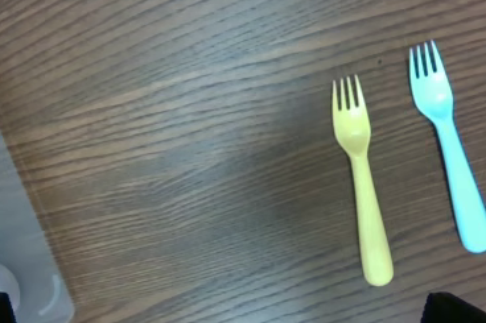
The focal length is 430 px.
Q1. If the robot picked up the yellow fork located at [353, 129], would it need to carry it left or right to reach the pale blue fork located at [429, 78]?
A1. Right.

Q2. With respect to the image's vertical axis, is the pale blue fork located at [429, 78] displaced down or up from the yellow fork located at [353, 129]?
A2. Up.

